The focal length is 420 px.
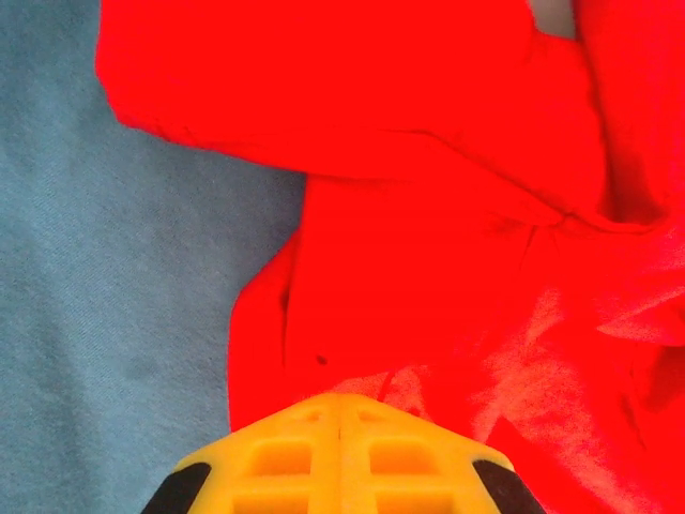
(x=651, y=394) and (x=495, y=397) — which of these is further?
(x=651, y=394)

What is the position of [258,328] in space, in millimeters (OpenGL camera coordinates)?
(-19, -17, -102)

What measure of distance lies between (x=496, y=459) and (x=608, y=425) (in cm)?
10.0

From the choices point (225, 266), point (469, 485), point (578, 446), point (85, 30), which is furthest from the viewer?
point (578, 446)

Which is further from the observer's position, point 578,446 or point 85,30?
point 578,446

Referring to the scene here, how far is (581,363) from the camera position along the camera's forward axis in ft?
0.427

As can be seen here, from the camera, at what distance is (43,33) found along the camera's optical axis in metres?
0.087

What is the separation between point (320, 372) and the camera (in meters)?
0.099

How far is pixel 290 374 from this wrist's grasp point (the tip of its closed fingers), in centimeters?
1.6

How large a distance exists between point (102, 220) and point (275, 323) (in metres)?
0.049

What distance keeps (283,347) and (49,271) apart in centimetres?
5.9

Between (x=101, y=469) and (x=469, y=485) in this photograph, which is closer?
(x=469, y=485)

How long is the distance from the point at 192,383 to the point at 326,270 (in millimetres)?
51

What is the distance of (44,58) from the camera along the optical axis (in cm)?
8.8

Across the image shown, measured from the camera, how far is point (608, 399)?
13.7cm

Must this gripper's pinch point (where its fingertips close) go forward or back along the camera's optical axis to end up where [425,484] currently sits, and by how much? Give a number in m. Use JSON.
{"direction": "back", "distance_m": 0.035}

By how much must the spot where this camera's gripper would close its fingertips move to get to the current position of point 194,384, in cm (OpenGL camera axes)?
(-3.9, 0.1, -2.1)

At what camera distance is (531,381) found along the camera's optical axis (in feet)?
0.421

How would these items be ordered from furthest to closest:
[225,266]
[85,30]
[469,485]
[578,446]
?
[578,446], [225,266], [85,30], [469,485]

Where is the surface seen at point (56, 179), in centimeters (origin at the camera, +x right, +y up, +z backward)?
(-6.5, 1.8, -9.7)

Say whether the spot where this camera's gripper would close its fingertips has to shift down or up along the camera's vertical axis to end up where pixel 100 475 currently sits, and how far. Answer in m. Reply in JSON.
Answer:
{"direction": "down", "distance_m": 0.021}

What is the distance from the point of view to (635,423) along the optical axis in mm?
144

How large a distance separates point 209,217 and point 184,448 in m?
0.063

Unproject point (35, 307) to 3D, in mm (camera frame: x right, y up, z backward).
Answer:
(-72, -12, -100)

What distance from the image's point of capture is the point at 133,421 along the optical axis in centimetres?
10.9

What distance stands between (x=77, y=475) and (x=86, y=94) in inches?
3.69

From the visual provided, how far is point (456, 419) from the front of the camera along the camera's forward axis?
0.114m
